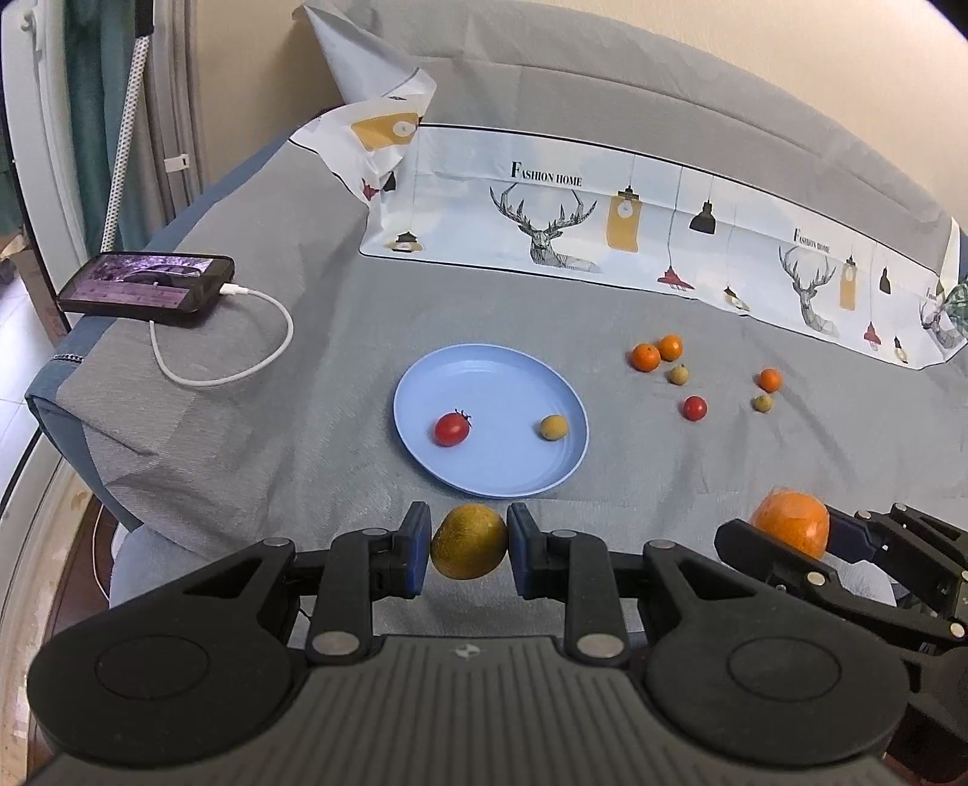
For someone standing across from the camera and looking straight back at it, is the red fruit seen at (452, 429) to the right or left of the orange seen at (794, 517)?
right
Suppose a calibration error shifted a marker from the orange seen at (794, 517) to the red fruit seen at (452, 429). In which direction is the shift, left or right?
left
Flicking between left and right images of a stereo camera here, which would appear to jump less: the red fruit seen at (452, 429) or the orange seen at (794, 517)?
the red fruit
